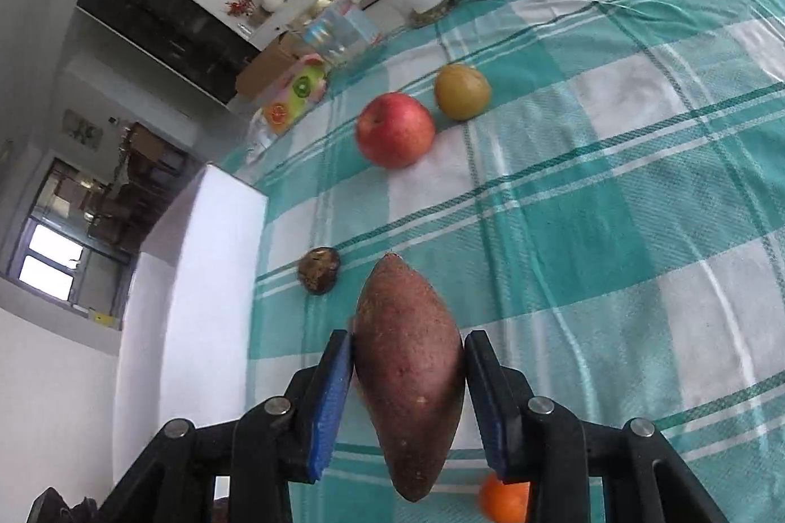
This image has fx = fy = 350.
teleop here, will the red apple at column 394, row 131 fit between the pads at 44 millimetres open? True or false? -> False.
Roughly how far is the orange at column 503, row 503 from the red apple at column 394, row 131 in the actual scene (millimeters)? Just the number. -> 258
